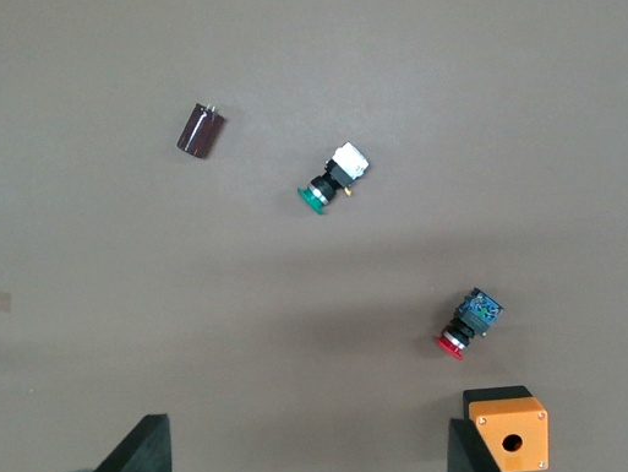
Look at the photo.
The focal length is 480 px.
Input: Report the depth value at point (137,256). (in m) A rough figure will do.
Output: It's 0.56m away.
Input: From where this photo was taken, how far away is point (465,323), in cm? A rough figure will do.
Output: The camera is 52cm from point (465,323).
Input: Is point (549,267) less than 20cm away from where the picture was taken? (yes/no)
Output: no
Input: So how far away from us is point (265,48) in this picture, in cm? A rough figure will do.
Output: About 52cm.
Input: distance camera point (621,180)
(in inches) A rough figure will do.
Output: About 20in from the camera.
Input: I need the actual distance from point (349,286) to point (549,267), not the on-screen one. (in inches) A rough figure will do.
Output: ~9in
